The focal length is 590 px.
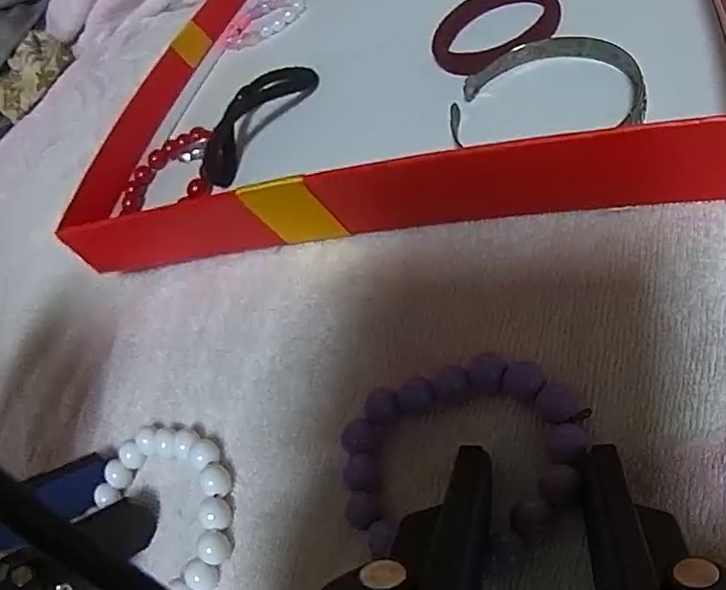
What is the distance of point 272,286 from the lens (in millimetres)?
193

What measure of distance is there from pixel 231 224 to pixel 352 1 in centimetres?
15.6

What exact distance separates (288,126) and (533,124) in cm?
10.4

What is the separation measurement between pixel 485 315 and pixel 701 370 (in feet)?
0.183

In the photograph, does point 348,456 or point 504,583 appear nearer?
point 504,583

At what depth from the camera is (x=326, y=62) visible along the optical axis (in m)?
0.249

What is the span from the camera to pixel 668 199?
13.7 cm

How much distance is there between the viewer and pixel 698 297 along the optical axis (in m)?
0.121

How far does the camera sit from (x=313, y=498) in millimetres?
144

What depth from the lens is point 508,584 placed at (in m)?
0.110

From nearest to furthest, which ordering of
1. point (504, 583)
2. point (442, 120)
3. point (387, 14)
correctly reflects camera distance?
point (504, 583)
point (442, 120)
point (387, 14)

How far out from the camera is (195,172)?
0.248 m

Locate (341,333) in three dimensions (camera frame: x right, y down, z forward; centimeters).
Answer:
(-0.6, 1.1, 16.7)

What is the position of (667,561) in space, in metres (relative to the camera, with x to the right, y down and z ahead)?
(0.044, 0.042, 0.075)

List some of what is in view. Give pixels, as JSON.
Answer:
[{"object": "purple matte-bead bracelet", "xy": [459, 441]}]

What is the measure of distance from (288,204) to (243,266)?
0.135 feet

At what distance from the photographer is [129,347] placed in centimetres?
21.8

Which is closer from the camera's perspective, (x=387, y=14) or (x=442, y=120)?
(x=442, y=120)
